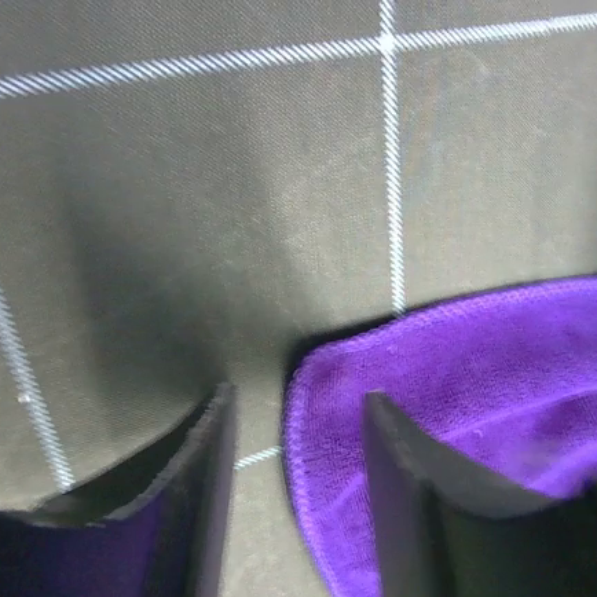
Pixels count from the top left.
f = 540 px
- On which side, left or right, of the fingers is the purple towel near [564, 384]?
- Right.
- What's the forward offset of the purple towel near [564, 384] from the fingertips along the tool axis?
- 2.6 cm.
